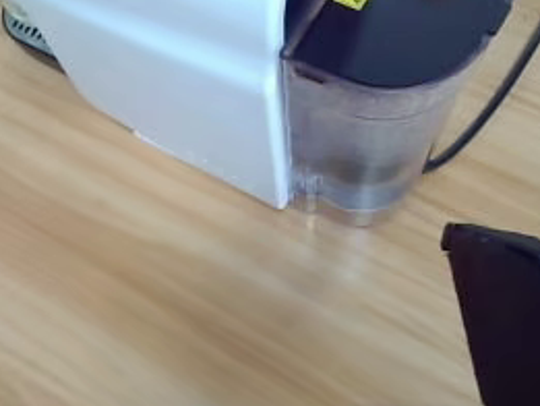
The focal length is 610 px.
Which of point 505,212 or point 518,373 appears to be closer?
point 518,373

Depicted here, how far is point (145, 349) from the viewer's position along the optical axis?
15.08 inches

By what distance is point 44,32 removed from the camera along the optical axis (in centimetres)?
37.5

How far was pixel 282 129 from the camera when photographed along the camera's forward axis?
31.7 cm

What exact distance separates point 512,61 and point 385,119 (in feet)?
0.709

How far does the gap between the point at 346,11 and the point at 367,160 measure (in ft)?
0.262

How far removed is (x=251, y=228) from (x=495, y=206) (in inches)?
6.11

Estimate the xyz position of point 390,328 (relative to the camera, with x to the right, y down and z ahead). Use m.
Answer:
(0.074, 0.077, 0.381)

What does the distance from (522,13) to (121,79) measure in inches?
11.07

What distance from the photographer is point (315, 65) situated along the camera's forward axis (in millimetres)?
257

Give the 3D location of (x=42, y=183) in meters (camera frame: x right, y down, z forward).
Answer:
(-0.164, -0.015, 0.433)

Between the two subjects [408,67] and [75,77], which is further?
[75,77]

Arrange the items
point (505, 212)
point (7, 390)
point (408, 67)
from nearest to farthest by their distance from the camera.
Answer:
point (408, 67) → point (7, 390) → point (505, 212)

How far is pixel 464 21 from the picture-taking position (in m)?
0.259

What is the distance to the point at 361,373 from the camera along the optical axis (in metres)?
0.371

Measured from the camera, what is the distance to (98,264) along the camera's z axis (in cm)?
40.7

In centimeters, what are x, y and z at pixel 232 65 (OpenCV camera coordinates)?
(-1.7, -6.1, 28.3)

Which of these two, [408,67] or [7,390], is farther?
[7,390]

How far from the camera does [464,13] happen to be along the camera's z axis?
26.1 cm

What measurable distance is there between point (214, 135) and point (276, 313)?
11.8cm

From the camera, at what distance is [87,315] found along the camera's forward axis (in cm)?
39.4

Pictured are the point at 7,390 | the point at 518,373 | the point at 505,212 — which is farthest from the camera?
the point at 505,212

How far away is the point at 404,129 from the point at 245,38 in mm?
81
